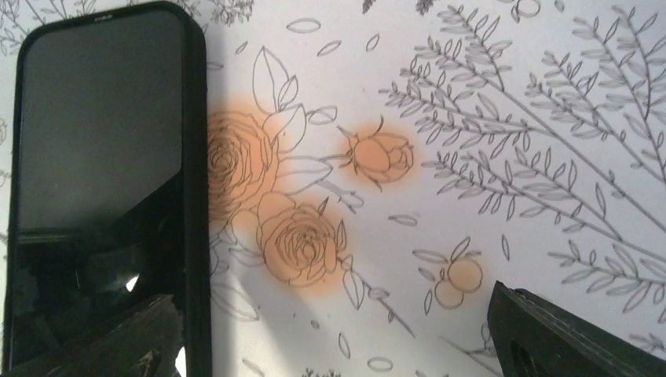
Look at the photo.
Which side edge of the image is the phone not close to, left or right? Right.
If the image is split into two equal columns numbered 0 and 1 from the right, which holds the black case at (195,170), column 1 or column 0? Column 1.
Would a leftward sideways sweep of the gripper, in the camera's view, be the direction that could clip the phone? Yes.
